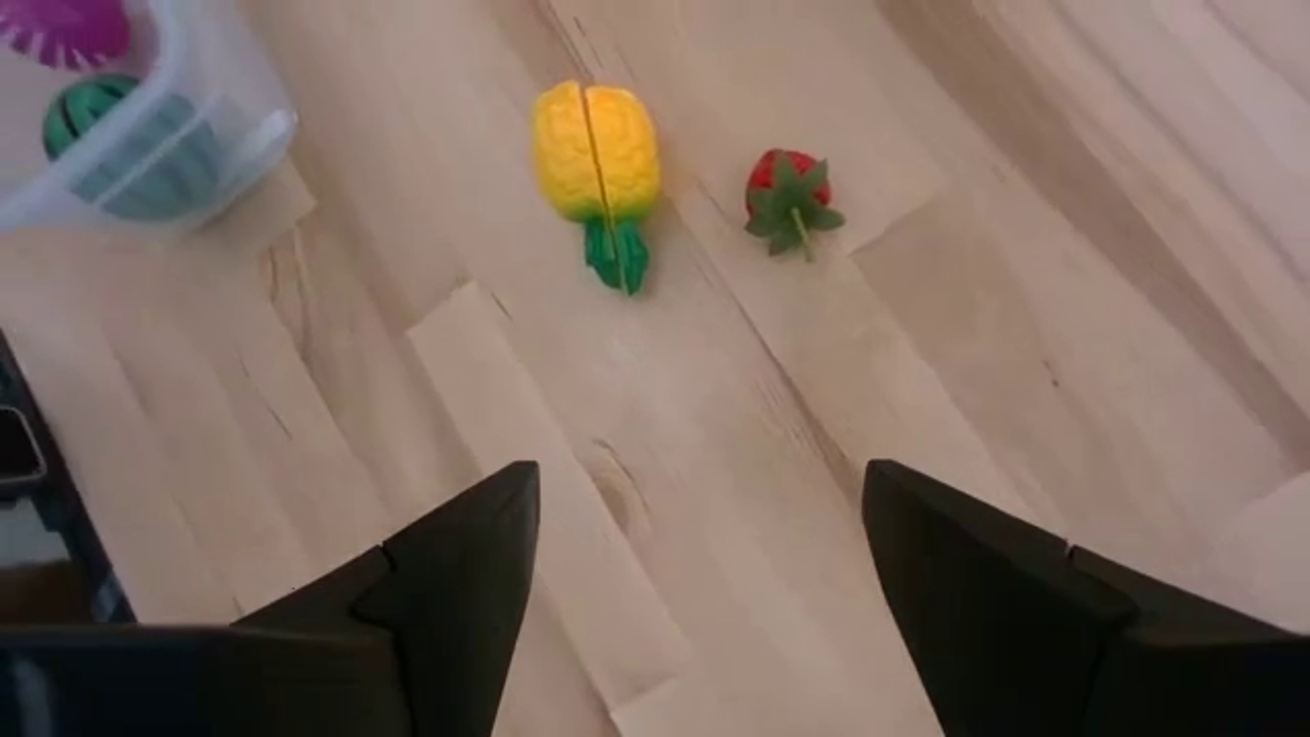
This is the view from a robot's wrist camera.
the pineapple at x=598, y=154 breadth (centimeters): 4.4
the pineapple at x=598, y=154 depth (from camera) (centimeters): 24.4
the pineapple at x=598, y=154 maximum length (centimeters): 7.0
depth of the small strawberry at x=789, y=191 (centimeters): 24.1
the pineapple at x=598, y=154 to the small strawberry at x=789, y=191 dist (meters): 0.071
